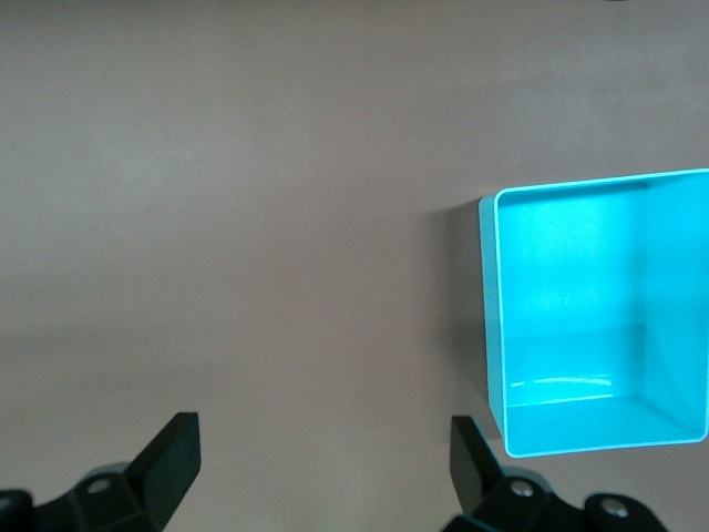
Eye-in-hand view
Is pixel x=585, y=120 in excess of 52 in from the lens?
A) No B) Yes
A)
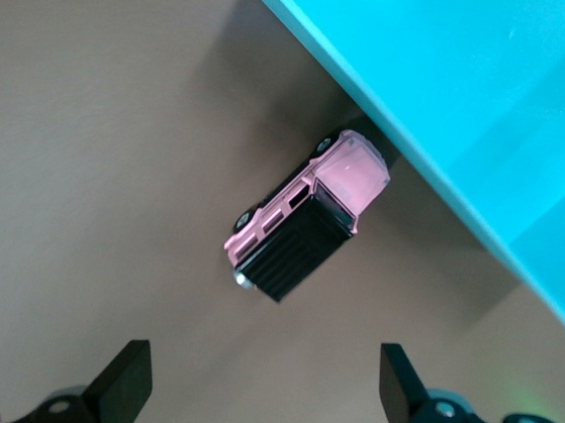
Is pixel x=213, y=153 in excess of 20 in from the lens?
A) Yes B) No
B)
